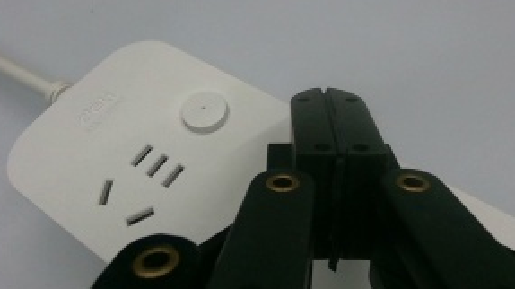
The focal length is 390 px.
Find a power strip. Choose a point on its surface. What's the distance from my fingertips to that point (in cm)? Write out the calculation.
Where the fingertips would meet: at (313, 125), depth ≈ 10.8 cm
Power strip: at (139, 157), depth ≈ 11.6 cm
Ahead = object depth − fingertip depth = 11.6 − 10.8 = 0.8 cm
Right of the fingertips ≈ -5.2 cm
Down from the fingertips ≈ 0.9 cm
Distance = √(ahead² + right² + down²) = √(0.8² + (-5.2)² + 0.9²) = 5.3 cm
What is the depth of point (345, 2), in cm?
19.4
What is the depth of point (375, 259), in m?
0.08
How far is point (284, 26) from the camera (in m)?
0.19
